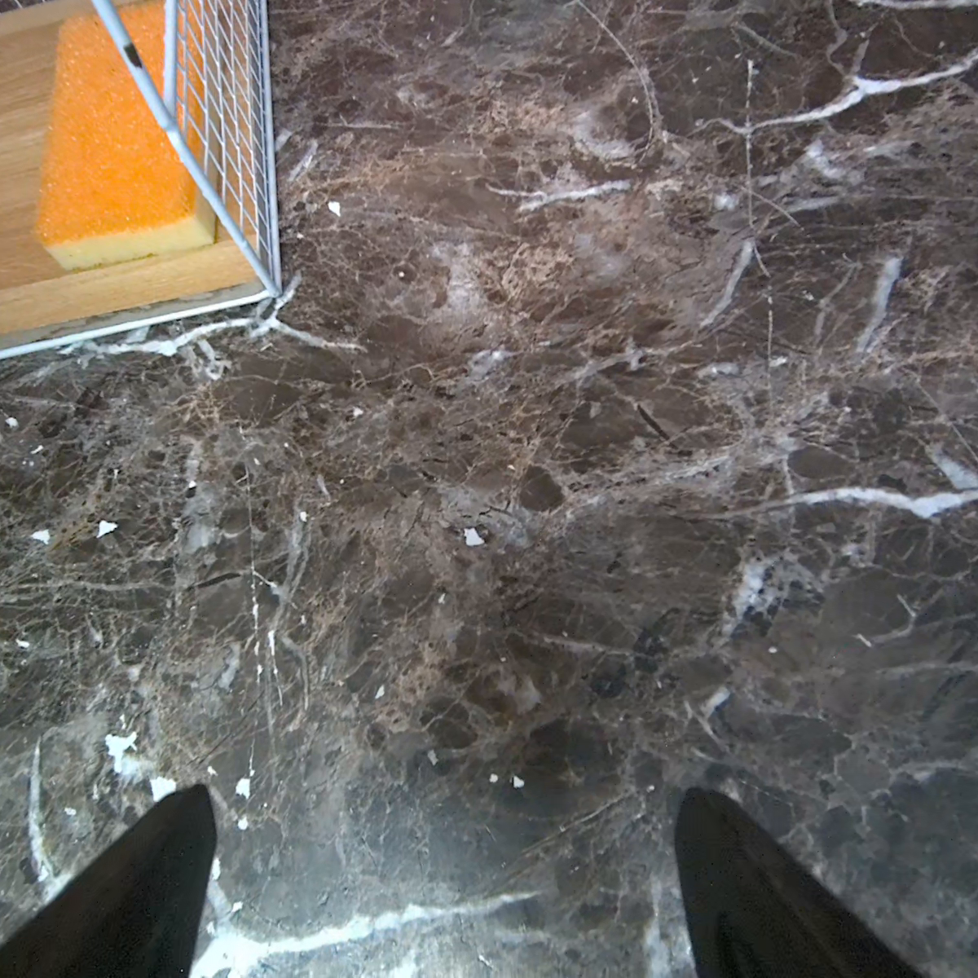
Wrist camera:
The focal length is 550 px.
From the camera's view, is the claim 'the marble located at <753, 290> is not left of the yellow sponge located at <123, 209>' mistaken?
A. yes
B. no
Answer:
B. no
Suppose the marble located at <753, 290> leans over sideways onto the yellow sponge located at <123, 209>. Which side of the marble located at <753, 290> should be propped, right or left, camera's view?
A. right
B. left
Answer:
B. left
